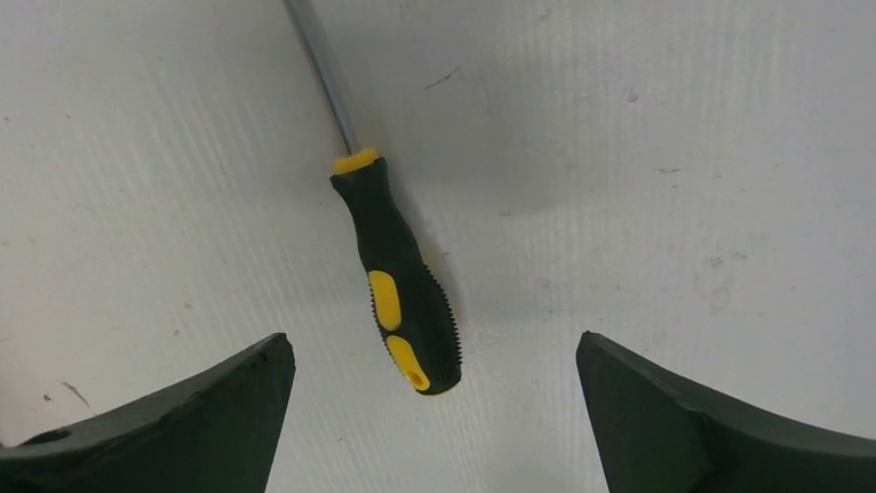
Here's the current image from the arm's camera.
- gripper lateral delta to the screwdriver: 1.0 centimetres to the left
